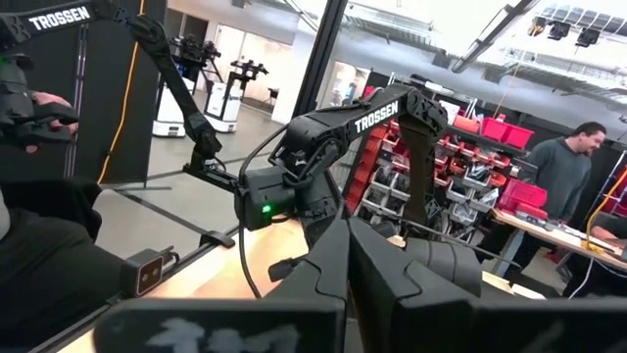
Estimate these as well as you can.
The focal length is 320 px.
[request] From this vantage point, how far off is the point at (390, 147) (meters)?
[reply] 2.15 meters
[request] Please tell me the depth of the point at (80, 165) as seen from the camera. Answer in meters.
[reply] 1.83 meters
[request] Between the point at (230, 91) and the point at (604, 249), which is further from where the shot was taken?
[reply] the point at (230, 91)
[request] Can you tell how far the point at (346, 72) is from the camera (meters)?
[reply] 4.14 meters
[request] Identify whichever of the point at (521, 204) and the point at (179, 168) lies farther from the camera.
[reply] the point at (179, 168)
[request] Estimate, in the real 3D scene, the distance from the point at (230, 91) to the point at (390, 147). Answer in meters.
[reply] 2.12 meters
